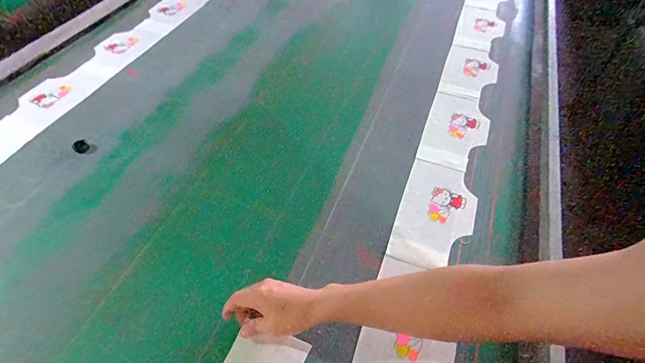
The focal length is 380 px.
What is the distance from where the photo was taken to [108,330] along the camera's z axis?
754 mm

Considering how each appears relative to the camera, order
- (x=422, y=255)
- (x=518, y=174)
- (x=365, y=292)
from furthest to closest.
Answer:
(x=422, y=255) > (x=518, y=174) > (x=365, y=292)

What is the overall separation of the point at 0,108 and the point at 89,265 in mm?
420

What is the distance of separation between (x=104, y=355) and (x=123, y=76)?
607 millimetres

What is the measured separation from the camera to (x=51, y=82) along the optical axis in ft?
3.005

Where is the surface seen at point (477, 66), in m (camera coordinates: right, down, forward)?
(0.431, -0.319, 1.076)

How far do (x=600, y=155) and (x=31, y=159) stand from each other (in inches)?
35.29

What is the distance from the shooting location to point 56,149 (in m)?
0.752

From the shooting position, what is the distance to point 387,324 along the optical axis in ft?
1.608

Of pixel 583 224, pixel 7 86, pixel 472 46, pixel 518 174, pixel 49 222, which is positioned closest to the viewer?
pixel 583 224

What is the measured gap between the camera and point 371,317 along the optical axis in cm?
49.6

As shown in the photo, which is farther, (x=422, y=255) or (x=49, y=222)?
(x=49, y=222)

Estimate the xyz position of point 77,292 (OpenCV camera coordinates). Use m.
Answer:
(-0.482, 0.220, 0.748)

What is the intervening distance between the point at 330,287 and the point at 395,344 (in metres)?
0.133

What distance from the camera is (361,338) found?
0.561 metres

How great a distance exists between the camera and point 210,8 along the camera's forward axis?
1.119m

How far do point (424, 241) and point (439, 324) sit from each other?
24.6 centimetres

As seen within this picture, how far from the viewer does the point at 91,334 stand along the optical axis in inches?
29.16

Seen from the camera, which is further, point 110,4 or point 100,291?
point 110,4

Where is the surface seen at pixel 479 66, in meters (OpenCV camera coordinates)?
(0.436, -0.318, 1.071)

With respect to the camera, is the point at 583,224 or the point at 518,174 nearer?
the point at 583,224

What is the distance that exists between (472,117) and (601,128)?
0.609m

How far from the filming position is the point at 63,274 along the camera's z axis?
29.26 inches
